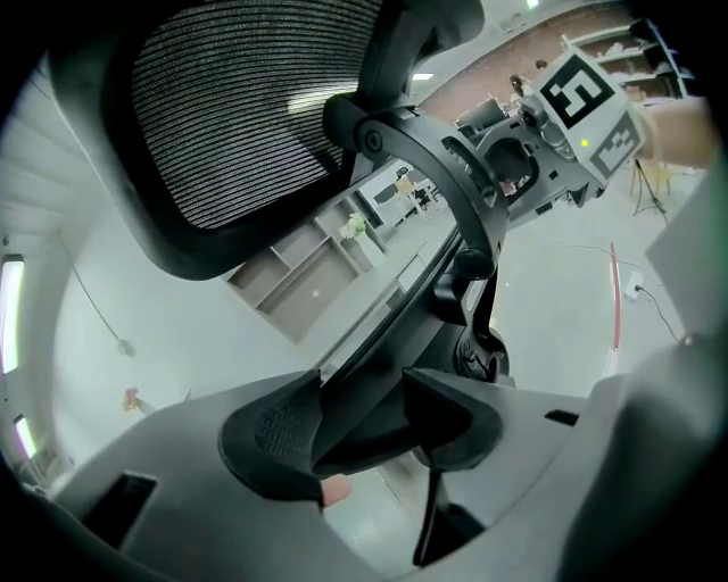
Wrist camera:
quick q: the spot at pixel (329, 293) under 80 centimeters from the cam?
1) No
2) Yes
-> 1)
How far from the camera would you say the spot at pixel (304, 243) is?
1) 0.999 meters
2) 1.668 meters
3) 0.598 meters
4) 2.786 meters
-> 1)
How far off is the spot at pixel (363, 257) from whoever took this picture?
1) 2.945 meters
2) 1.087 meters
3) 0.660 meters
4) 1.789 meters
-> 2)
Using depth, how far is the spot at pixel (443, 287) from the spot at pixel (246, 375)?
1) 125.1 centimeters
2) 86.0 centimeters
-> 1)
